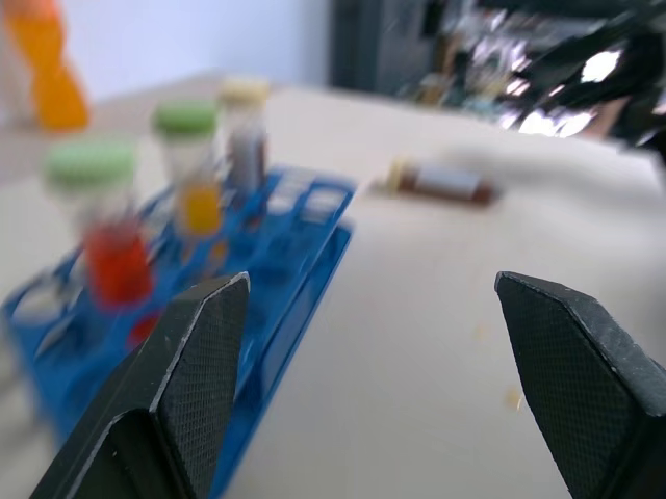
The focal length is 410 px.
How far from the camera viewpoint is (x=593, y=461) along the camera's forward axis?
2.57 inches

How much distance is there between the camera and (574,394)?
7.0 cm

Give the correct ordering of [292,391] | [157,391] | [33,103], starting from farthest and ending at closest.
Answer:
[33,103] > [292,391] > [157,391]

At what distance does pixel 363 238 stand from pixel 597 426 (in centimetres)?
28.1

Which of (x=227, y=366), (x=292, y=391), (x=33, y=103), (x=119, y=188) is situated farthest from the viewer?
(x=33, y=103)

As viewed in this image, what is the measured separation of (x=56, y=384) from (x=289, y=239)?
0.464ft

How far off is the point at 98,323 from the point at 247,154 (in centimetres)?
15.5

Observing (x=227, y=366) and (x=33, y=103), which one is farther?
(x=33, y=103)

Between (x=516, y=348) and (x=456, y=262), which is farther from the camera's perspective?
(x=456, y=262)

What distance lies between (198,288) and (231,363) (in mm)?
18

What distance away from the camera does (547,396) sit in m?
0.078

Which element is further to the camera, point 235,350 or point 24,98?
point 24,98

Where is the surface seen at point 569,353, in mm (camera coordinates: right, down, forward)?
(42, 18, 72)

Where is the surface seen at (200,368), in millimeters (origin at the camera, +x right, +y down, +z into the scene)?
(-23, 21, 71)

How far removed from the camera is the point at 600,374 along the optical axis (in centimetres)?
6.4

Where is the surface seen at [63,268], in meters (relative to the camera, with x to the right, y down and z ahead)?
(-0.148, 0.011, 0.225)

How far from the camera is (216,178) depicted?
0.252 metres

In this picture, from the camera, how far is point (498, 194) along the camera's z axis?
42.5 centimetres

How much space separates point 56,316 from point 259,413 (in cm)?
10.6

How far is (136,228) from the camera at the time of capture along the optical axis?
0.190 meters

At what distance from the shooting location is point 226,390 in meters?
0.084

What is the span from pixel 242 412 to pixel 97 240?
0.334 ft

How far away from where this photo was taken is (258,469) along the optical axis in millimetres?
177
